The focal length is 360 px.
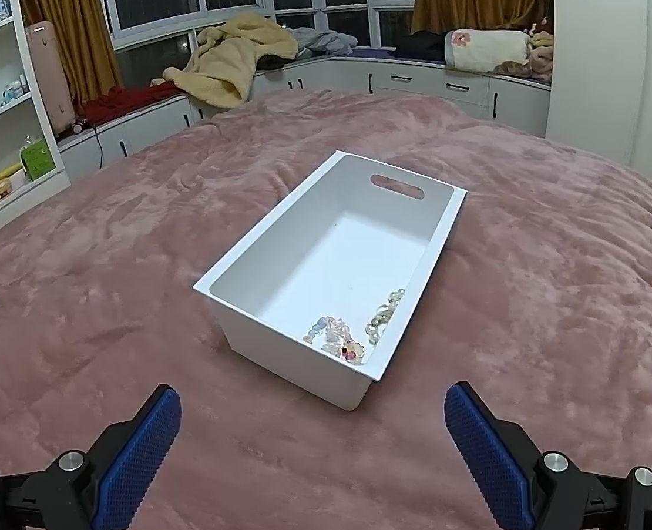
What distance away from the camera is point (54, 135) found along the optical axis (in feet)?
4.060

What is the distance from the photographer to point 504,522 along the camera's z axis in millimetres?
64

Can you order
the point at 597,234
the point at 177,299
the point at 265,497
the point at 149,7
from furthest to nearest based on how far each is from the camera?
1. the point at 149,7
2. the point at 597,234
3. the point at 177,299
4. the point at 265,497

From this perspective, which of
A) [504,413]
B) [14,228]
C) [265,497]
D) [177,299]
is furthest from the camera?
[14,228]

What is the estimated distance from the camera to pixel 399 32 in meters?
2.289

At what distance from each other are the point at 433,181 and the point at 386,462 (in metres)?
0.339

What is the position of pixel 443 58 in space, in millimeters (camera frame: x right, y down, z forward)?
(663, -1164, 1710)

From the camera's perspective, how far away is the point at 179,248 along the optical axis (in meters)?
0.489

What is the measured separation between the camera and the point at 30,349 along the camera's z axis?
1.161ft

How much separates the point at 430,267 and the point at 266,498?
0.857 ft

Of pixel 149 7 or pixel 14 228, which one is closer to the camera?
pixel 14 228

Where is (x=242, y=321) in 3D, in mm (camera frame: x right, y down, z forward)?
(-74, 49, 311)

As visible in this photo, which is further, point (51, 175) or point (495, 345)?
point (51, 175)

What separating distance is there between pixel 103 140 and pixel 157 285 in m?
1.308

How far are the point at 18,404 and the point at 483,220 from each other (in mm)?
723

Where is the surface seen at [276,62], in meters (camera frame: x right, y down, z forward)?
(-0.275, -1.191, 1.864)

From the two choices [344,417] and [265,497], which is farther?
[344,417]

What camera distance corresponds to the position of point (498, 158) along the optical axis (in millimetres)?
716

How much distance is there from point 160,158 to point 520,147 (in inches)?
38.86

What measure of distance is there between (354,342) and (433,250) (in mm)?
132

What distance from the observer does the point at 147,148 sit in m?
1.060

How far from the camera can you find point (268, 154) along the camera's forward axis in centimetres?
82.3

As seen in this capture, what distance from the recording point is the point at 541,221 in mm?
532
